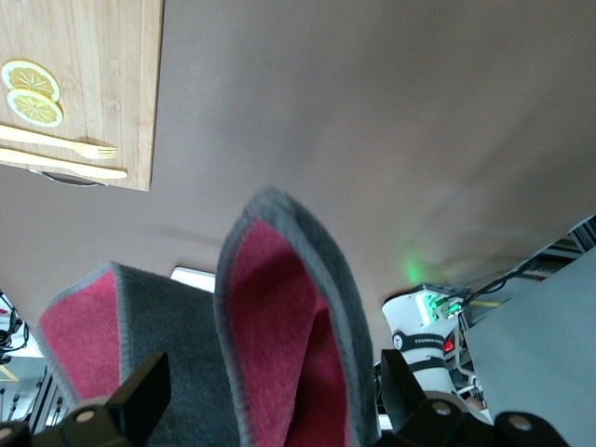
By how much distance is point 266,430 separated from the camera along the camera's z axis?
0.15 m

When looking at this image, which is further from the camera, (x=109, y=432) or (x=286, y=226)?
(x=286, y=226)

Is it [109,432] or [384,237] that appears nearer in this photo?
[109,432]

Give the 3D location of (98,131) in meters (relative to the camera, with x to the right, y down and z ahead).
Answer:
(-0.282, -0.130, 0.499)

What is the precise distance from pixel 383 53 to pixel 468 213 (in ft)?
1.26

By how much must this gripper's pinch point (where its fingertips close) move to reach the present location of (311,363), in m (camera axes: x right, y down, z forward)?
(0.016, 0.002, -0.003)

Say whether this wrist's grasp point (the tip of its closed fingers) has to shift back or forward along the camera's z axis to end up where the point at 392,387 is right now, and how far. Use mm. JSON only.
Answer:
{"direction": "back", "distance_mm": 35}

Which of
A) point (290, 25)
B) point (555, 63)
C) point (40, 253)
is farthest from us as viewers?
point (40, 253)

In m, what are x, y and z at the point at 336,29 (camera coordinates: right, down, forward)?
(0.042, -0.229, 0.418)

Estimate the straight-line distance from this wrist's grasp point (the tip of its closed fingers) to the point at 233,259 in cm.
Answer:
5.0

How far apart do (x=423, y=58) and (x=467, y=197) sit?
11.79 inches

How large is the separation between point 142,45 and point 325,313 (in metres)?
0.40

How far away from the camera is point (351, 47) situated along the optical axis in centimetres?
43.5

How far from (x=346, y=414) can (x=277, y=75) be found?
1.381 feet

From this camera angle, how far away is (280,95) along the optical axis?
48.1cm

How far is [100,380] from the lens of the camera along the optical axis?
0.18 metres

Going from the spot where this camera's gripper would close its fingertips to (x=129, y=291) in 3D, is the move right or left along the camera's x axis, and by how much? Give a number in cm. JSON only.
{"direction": "left", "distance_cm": 7.9}

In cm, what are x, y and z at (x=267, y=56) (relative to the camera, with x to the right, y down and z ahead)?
(-4.0, -20.7, 43.9)

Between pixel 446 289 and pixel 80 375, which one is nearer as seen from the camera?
pixel 80 375

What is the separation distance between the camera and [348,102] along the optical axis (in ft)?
1.62

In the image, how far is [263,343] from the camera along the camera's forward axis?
0.16 meters

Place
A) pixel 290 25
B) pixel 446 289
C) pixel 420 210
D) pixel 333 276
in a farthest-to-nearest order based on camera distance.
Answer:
pixel 446 289
pixel 420 210
pixel 290 25
pixel 333 276

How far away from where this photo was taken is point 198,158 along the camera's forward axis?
558 millimetres

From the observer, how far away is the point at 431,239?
756 mm

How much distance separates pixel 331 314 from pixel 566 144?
2.026ft

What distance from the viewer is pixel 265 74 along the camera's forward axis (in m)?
0.46

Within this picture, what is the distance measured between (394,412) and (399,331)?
851 mm
